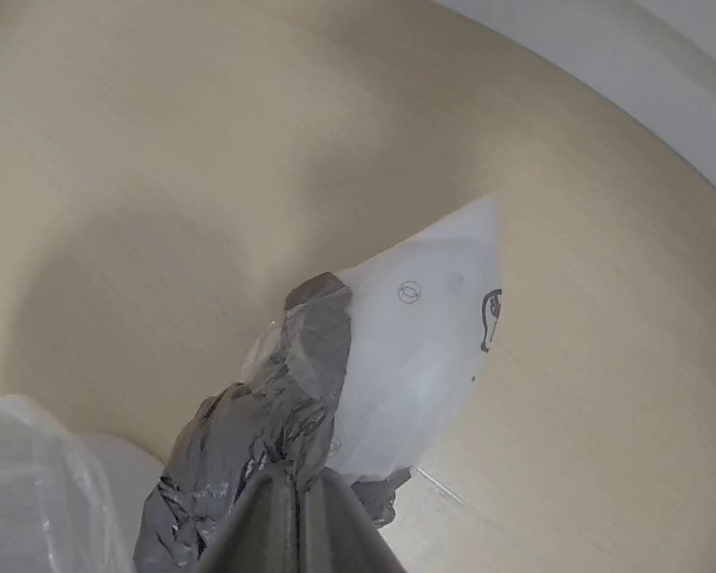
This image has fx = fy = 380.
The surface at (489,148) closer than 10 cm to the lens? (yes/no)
No
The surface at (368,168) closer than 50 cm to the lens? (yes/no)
Yes
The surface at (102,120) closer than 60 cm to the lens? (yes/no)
Yes
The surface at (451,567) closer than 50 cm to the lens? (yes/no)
Yes
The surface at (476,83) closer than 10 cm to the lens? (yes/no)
No
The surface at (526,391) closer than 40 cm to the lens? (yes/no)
Yes
